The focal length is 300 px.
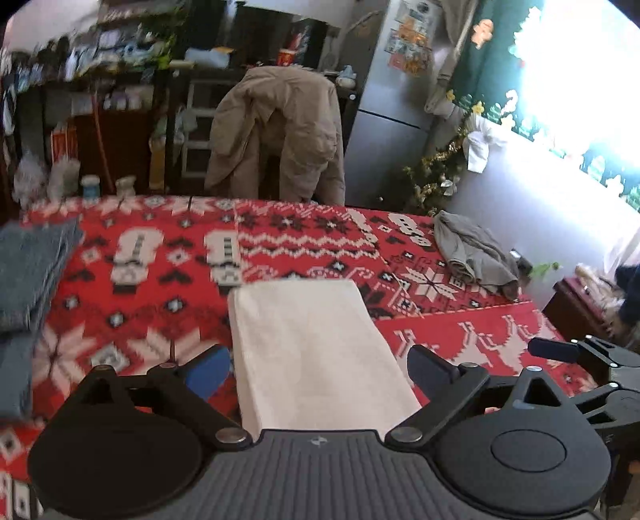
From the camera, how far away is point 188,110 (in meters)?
1.437

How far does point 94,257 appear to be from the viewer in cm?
26.4

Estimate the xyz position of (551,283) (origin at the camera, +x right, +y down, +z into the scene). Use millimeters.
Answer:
(947, 16, 946)

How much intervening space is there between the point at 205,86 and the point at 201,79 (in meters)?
0.058

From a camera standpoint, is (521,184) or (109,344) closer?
(109,344)

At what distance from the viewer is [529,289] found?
1.038 meters

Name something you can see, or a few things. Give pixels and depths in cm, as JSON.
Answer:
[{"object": "folded white cloth", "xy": [308, 344], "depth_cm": 23.2}, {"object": "red patterned tablecloth", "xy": [160, 288], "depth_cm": 27.3}, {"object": "beige jacket", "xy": [280, 132], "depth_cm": 105.2}, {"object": "crumpled grey garment", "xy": [476, 252], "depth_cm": 54.7}, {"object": "fridge", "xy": [400, 100], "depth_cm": 139.7}]

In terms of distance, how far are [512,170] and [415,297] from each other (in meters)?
1.184

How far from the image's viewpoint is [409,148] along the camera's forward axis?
160.9 cm

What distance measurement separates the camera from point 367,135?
4.952ft

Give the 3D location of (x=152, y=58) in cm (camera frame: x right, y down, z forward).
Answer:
(-87.4, -115.5, 104.3)

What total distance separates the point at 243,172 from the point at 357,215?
0.782 metres

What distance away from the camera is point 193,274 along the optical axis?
30.4 centimetres

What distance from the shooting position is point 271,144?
3.602ft

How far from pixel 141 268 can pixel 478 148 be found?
1.510 metres

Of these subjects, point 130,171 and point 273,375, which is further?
point 130,171

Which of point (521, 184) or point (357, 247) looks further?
point (521, 184)

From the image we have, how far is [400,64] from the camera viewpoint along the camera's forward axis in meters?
1.233
